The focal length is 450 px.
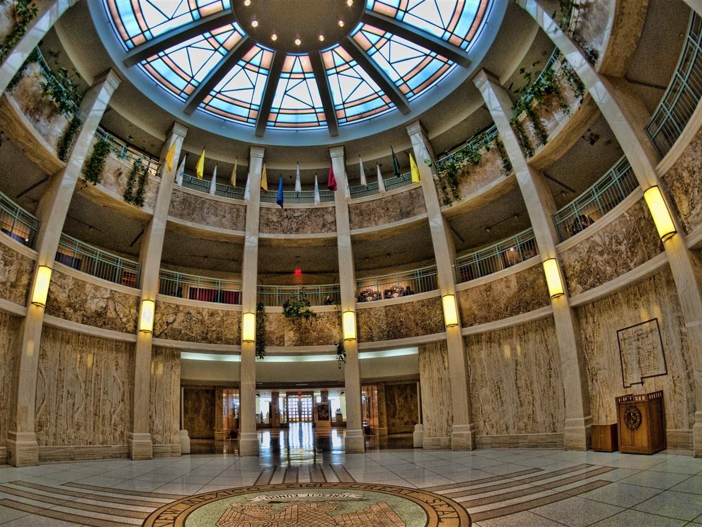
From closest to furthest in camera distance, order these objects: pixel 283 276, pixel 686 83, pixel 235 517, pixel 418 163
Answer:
pixel 235 517 → pixel 686 83 → pixel 418 163 → pixel 283 276

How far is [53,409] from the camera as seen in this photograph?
11306 mm

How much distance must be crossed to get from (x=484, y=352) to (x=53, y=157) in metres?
13.8

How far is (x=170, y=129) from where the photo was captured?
635 inches

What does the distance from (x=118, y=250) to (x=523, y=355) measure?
14665mm

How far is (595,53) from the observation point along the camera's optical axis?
10.9m

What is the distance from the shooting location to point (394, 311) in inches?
620

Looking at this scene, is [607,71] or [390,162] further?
[390,162]

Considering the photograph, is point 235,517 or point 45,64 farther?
point 45,64

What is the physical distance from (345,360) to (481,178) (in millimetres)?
7587

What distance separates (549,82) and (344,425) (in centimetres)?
2061

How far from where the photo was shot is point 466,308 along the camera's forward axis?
14.8 m

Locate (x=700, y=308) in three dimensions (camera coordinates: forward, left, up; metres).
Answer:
(8.86, -6.34, -0.82)

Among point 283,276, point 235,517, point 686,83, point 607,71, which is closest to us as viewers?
point 235,517

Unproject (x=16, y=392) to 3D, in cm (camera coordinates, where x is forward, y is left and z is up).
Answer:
(1028, 824, -318)

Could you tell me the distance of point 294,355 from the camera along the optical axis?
15735mm

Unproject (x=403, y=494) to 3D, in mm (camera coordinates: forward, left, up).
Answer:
(6112, -691, -3110)

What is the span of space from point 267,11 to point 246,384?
39.0 feet

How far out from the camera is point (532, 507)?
534 centimetres

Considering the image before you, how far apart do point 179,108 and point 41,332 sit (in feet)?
29.5

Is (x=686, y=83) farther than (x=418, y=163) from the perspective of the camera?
No

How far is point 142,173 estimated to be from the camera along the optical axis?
47.1 ft

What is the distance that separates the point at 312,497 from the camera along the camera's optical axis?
5919 mm
